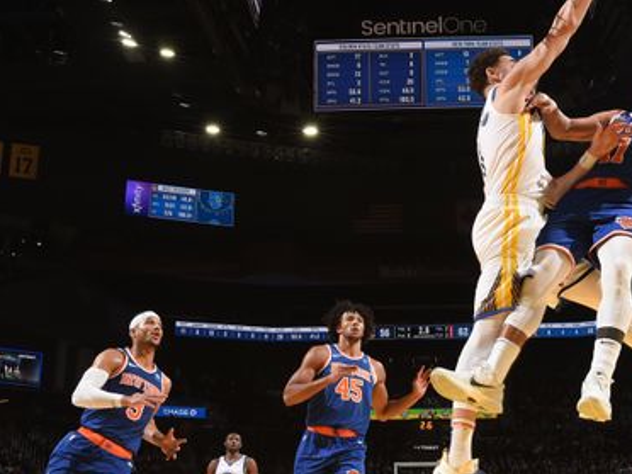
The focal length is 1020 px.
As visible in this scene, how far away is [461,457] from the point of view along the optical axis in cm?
545

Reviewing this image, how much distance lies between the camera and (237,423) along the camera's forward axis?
3265cm

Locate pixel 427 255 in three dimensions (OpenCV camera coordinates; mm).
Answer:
(3449, 576, 31416)

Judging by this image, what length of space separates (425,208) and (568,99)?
28.0ft

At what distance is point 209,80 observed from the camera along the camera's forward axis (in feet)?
80.9

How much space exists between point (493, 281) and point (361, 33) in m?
17.9

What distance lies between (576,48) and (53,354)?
17732mm

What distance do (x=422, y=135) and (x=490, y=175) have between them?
21.8m

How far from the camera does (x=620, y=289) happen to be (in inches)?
212

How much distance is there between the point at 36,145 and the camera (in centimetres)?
2939

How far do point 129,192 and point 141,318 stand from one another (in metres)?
22.3

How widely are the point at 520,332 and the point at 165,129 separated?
25.2 m

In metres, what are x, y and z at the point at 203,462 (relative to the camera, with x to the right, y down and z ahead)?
(-3.40, 6.88, 31.77)

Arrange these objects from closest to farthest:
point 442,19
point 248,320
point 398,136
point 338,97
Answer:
point 338,97 → point 442,19 → point 398,136 → point 248,320

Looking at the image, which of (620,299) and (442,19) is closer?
(620,299)

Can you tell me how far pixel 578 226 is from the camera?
5.58 m

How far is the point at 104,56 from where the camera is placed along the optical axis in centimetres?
2245

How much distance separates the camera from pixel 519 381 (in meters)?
33.3

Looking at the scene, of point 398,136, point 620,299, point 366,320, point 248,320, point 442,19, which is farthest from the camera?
point 248,320

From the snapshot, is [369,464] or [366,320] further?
[369,464]

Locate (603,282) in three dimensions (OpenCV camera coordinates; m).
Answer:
(1.56, 0.25, 5.42)

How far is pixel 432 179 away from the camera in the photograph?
3080 cm

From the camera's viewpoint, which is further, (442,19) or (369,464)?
(369,464)
